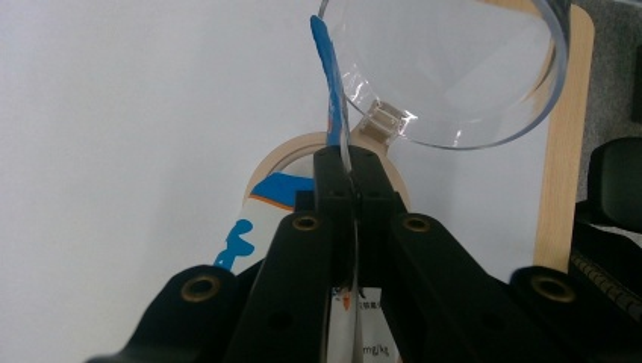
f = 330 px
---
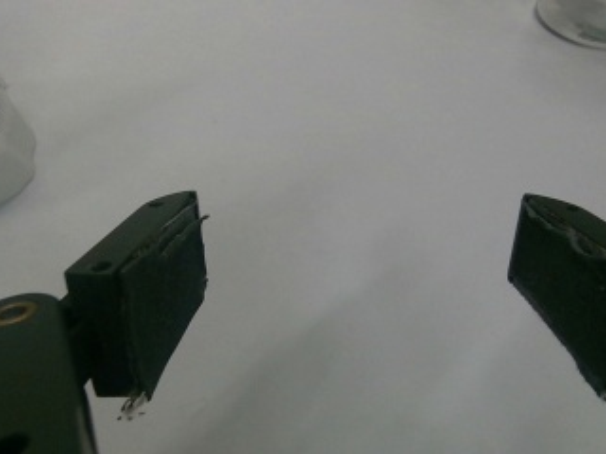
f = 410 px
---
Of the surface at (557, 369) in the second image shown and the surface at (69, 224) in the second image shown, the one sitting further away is the surface at (69, 224) in the second image shown.
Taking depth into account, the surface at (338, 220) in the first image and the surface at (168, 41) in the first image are 24.3 cm apart.
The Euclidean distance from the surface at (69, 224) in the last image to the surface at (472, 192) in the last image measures 17.8 cm.
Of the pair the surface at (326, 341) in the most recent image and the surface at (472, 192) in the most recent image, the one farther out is the surface at (472, 192) in the most recent image.
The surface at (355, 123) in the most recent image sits 21.6 cm from the camera.
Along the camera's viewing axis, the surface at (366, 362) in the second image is 14.3 cm out.
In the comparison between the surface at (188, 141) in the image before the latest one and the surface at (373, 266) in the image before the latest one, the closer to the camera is the surface at (373, 266) in the image before the latest one.
